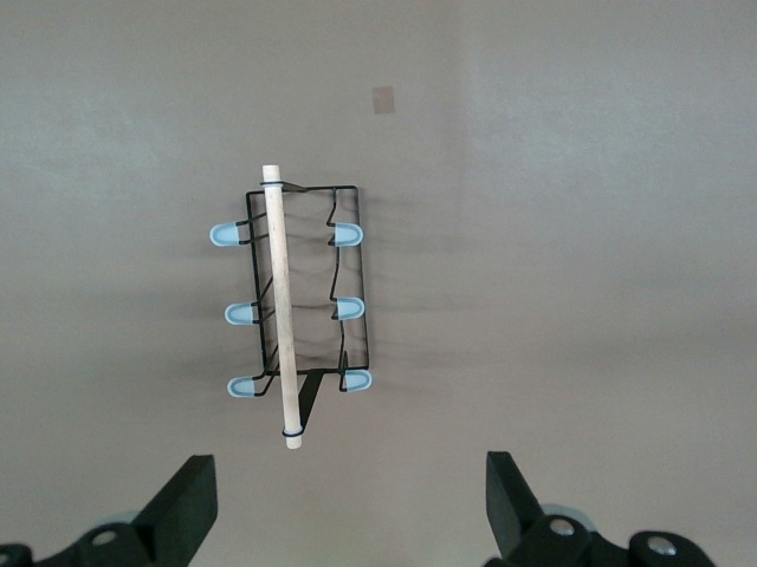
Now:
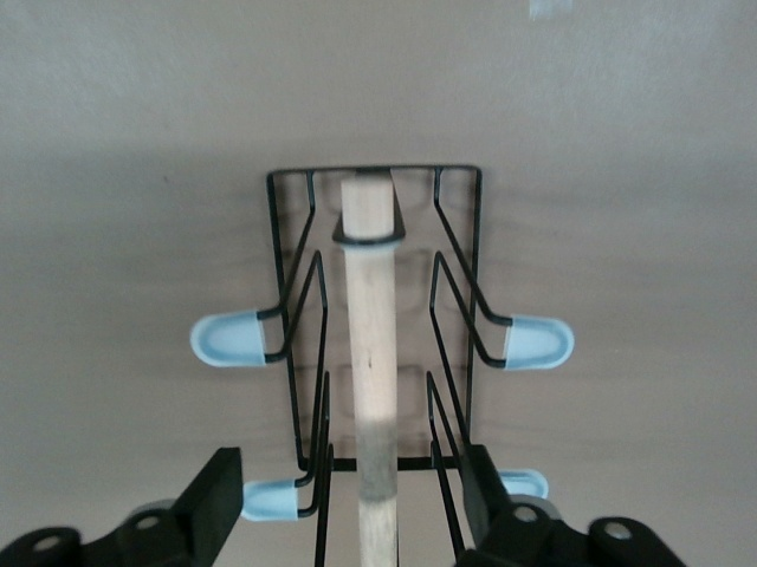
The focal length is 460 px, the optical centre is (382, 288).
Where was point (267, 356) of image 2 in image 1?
[240, 242]
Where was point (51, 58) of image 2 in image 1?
[140, 141]
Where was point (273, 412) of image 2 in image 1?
[250, 339]
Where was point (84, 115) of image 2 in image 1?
[153, 167]
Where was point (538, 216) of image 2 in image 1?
[392, 212]
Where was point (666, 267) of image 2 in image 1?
[468, 239]
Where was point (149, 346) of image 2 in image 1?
[178, 297]
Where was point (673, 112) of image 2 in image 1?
[453, 156]
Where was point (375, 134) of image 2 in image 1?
[302, 172]
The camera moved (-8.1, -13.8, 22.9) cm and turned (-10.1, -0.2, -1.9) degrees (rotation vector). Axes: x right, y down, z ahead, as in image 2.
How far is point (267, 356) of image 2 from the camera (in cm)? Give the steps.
Same point in image 1: (240, 242)
Lens distortion: small
Without the rotation = (240, 242) rotated by (10.1, 0.2, 1.9) degrees = (240, 153)
Disparity in y = 153 - 356 = -203 px
Pixels from centre = 153 - 288 = -135 px
Depth = (focal length × move down - pixels from centre × move ahead) / disparity = (460 × (-13.8) - (-135) × 22.9) / (-203) = (-6348 - (-3091.5)) / (-203) = -3256.5 / (-203) = 16.0 cm
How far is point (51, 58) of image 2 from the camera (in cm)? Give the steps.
Same point in image 1: (140, 141)
Lens distortion: small
Without the rotation = (140, 141) rotated by (10.1, 0.2, 1.9) degrees = (130, 37)
Disparity in x = 130 - 51 = 79 px
Pixels from centre = 130 - 382 = -252 px
Depth = (focal length × move right - pixels from centre × move ahead) / disparity = (460 × (-8.1) - (-252) × 22.9) / 79 = (-3726 - (-5770.8)) / 79 = 2044.8 / 79 = 25.9 cm
